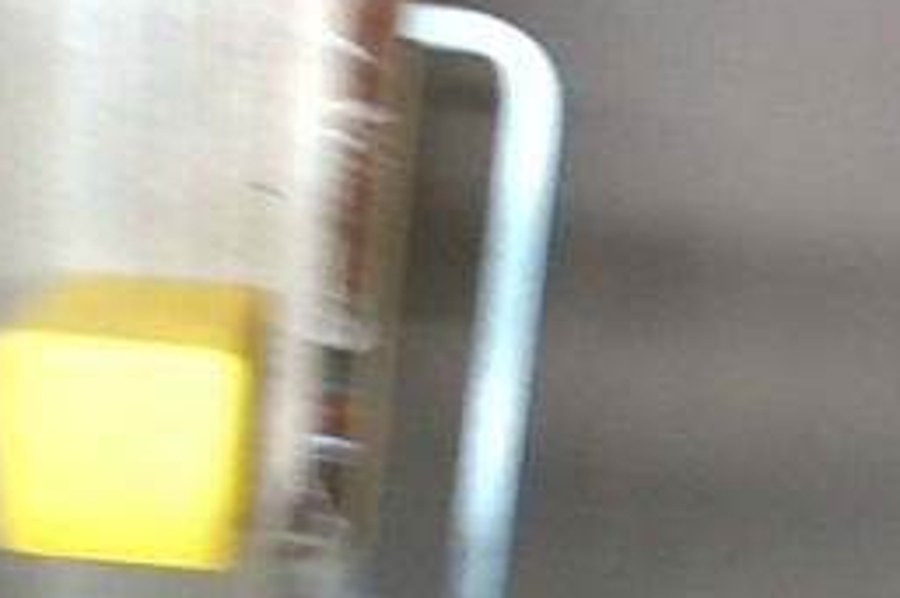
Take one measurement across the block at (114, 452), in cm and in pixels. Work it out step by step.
Physical size ≈ 5.8 cm
Opposite edges: (106, 561), (127, 278)
Size in the image = √((127 - 106)² + (561 - 278)²) = 284 px
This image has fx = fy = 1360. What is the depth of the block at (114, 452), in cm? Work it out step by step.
Depth = focal length × physical size / size in the image = 1360 × 5.8 / 284 = 27.8 cm
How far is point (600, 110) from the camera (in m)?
0.429
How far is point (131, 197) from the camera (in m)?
0.296
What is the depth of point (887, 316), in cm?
43.8
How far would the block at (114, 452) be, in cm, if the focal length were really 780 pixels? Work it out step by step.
Depth = focal length × physical size / size in the image = 780 × 5.8 / 284 = 15.9 cm
